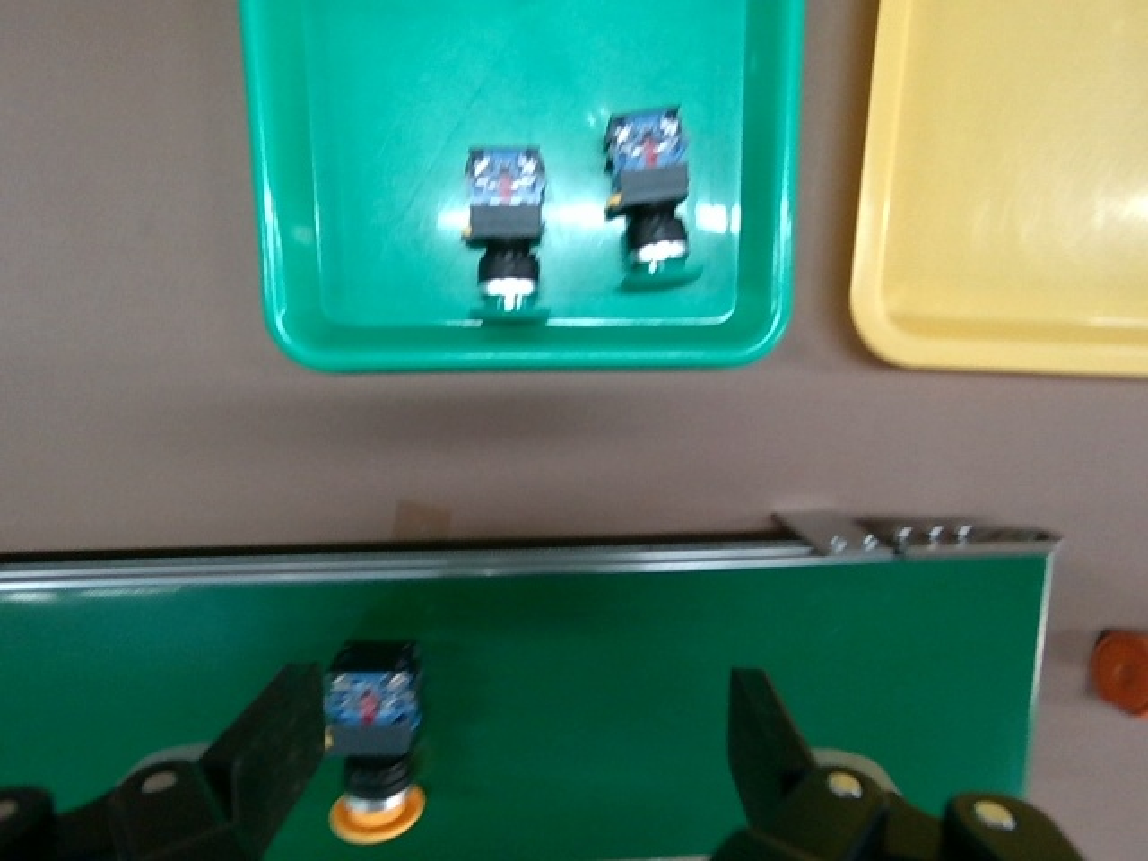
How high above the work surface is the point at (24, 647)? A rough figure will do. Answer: around 3 inches
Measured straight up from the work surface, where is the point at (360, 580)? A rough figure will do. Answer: around 3 inches
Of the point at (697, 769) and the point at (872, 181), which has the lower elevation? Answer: the point at (872, 181)
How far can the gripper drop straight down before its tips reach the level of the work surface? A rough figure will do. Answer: around 8 inches
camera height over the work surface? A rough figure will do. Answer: around 14 inches
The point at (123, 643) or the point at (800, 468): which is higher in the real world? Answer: the point at (123, 643)
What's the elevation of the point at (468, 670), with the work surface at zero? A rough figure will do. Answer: around 3 inches
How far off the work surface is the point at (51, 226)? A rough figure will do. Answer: around 0 inches
